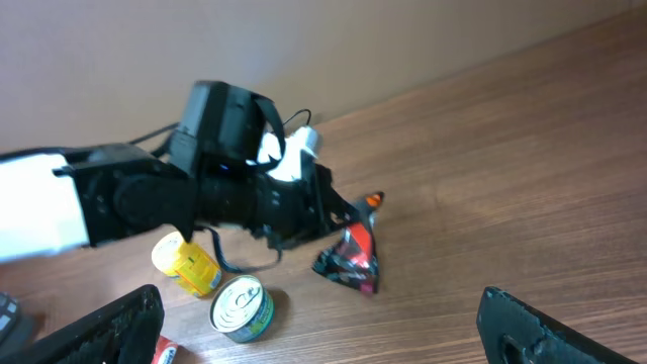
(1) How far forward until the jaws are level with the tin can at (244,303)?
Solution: The tin can at (244,303): 229 millimetres.
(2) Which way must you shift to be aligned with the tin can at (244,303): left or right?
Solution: Should be left.
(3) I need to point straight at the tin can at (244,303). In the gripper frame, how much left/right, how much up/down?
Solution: You'd move 95 millimetres left and 232 millimetres down.
